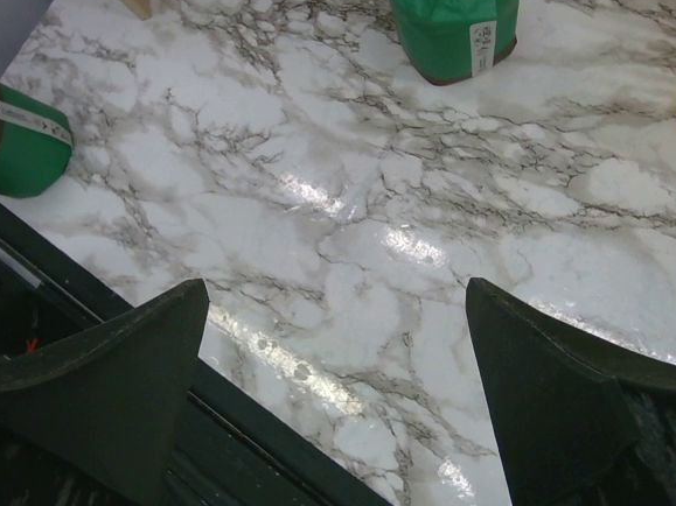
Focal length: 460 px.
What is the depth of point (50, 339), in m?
0.49
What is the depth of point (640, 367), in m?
0.07
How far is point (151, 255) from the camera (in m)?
0.48
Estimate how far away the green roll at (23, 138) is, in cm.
51.5
